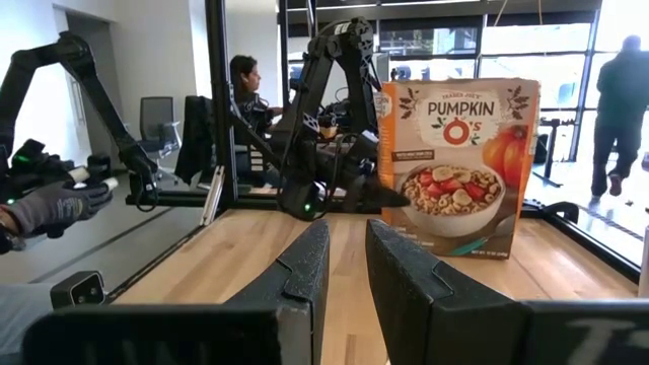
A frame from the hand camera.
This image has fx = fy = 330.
What depth does the camera see pixel <459, 229> at?
A) 0.24 m
B) 0.53 m
Answer: B)
Pixel <510, 118> is how far from the camera?
A) 1.55 m
B) 0.84 m
C) 0.46 m
D) 2.86 m
Answer: C)
Which of the two, pixel <258, 39> or pixel <461, 227>, is further from the camera?
A) pixel <258, 39>
B) pixel <461, 227>
Answer: A)
